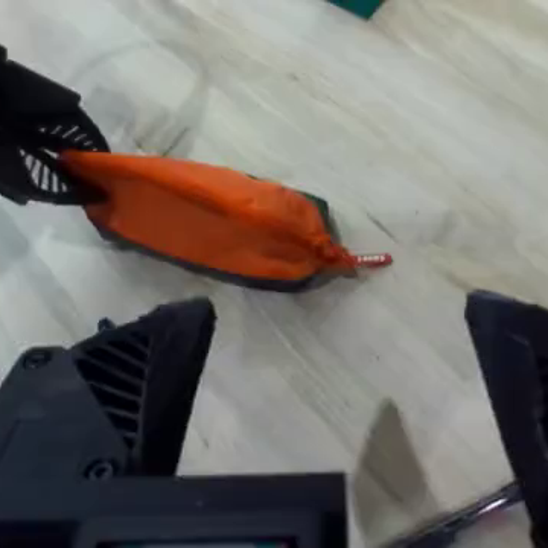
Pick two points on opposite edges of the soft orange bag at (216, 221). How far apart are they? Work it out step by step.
Physical span ≈ 22.7 cm
Opposite edges: (88, 183), (365, 266)
Span in pixels = √((365 − 88)² + (266 − 183)²) = 289 px
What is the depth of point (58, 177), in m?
0.428
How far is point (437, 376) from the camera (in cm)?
39.0
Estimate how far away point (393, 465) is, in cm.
37.8
